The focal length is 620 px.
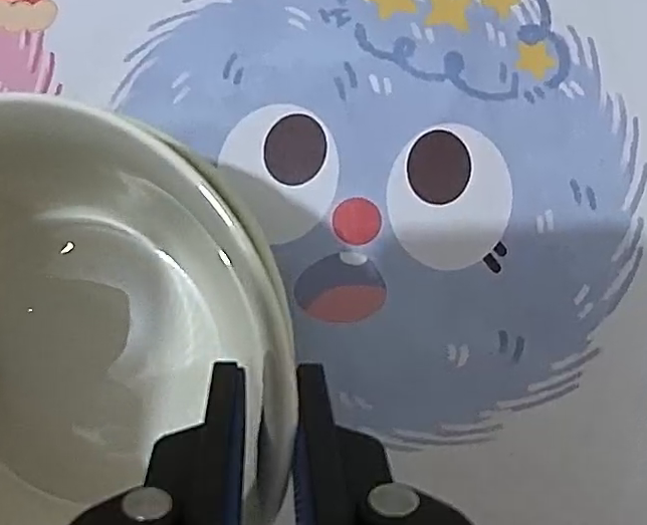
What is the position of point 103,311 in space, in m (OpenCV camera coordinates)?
(-0.056, 0.013, 0.150)

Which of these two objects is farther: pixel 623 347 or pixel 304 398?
pixel 623 347

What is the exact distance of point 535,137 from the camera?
0.598 ft

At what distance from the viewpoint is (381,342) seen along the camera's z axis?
184mm

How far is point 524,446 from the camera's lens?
177 mm

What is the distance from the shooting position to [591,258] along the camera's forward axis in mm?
178

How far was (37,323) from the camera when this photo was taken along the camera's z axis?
0.15 metres

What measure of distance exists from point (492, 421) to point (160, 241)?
0.11 metres

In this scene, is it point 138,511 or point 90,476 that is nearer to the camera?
point 138,511

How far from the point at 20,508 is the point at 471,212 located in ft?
0.51

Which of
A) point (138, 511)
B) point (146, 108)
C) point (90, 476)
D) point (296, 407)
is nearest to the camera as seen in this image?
point (138, 511)

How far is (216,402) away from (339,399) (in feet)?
0.29

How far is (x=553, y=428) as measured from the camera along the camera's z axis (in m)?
0.18

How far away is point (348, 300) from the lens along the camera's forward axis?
7.32 inches

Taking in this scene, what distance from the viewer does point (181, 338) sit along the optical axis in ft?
0.49

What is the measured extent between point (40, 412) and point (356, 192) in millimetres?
112

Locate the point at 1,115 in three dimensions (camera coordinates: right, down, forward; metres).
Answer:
(-0.064, -0.029, 0.109)

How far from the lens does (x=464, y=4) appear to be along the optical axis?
187 mm

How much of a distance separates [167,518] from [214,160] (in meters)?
0.14

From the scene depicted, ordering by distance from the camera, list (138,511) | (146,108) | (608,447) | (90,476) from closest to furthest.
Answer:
(138,511)
(90,476)
(608,447)
(146,108)

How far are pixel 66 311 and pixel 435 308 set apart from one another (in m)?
0.10

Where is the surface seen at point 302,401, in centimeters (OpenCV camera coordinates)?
(-0.3, 2.3, 10.2)

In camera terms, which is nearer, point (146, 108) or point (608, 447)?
point (608, 447)
